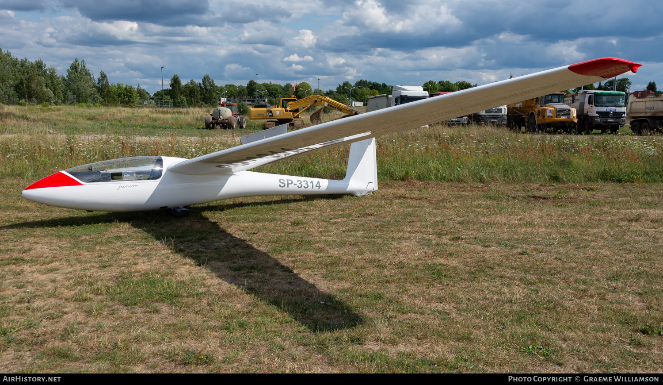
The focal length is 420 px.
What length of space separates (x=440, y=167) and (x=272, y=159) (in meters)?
5.83

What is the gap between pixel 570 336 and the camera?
331 centimetres

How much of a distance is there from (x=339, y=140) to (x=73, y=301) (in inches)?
157

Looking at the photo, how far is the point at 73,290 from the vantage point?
428 cm

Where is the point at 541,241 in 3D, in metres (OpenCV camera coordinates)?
(3.03, 0.71, 5.99)

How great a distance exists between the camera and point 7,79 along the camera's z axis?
76.0 metres

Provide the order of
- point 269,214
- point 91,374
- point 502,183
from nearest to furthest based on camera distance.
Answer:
point 91,374
point 269,214
point 502,183

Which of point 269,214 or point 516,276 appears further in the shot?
point 269,214

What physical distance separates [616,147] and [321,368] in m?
13.1

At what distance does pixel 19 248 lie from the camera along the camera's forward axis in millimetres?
5668

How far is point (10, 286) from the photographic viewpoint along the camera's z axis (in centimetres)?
436

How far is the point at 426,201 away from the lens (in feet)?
29.6

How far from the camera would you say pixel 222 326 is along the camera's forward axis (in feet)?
11.5

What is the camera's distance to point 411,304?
3.98 m

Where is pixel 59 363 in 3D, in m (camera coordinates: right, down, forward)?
(-1.93, 1.21, 2.94)

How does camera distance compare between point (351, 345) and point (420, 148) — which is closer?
point (351, 345)

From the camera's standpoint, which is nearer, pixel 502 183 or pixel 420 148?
pixel 502 183

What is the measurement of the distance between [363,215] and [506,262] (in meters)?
3.14

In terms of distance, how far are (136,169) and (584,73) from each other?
6428mm

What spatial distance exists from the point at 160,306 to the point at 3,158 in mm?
11270

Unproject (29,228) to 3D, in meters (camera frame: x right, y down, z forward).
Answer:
(-4.87, 0.58, 6.69)

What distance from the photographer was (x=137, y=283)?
4.44 meters

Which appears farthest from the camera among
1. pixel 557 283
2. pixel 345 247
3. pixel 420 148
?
pixel 420 148
